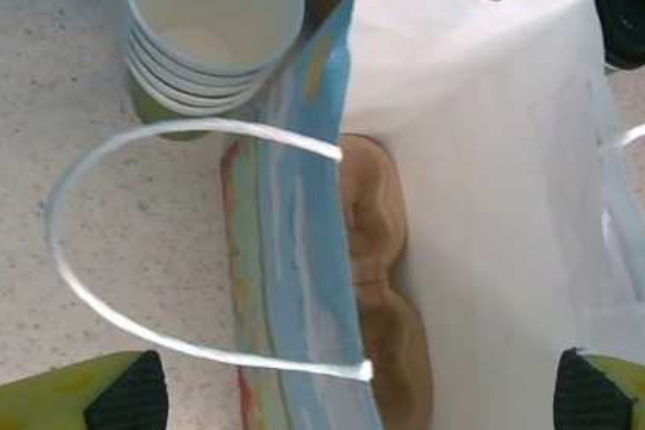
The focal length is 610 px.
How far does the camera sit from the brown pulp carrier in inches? 15.9
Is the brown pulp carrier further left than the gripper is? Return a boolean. false
